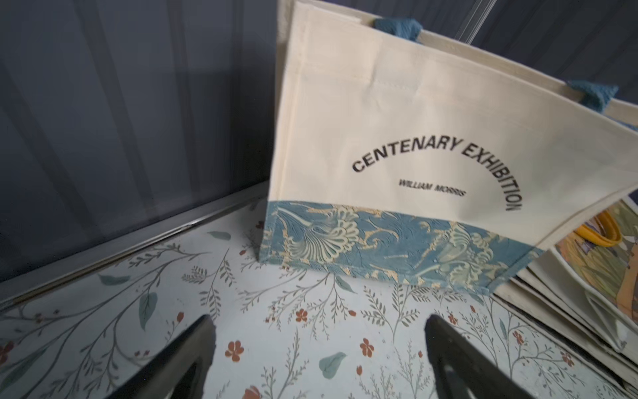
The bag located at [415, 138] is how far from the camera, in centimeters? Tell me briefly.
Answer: Estimated at 16.6 centimeters.
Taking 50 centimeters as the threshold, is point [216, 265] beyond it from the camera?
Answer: no
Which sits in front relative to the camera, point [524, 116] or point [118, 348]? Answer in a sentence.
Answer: That's point [524, 116].
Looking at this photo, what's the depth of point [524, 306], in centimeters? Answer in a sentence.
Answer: I'd say 34.2 centimeters.
